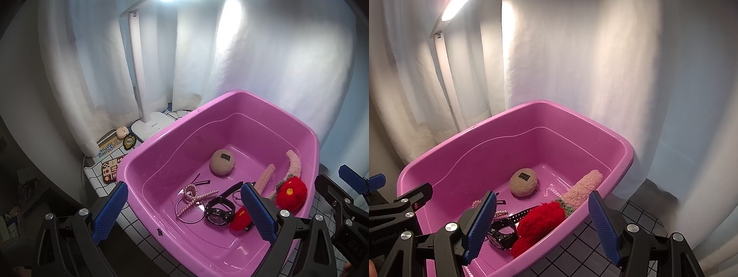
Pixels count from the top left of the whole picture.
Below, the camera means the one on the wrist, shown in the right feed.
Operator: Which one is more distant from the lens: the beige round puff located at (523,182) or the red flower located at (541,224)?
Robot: the beige round puff
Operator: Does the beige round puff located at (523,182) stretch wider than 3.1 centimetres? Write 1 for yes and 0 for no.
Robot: 1
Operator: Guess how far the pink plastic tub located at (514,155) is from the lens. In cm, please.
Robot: 39.4 centimetres
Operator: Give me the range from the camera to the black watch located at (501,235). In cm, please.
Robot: 27.5 centimetres
